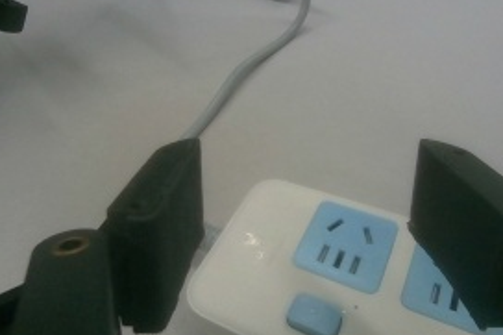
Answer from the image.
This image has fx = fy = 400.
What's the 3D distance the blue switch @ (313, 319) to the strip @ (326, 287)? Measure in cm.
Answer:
1.3
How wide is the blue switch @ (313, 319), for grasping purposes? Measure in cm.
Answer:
1.2
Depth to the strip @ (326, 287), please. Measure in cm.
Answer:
14.5
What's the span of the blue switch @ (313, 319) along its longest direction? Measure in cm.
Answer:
1.7
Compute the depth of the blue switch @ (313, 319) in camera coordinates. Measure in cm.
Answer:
13.5
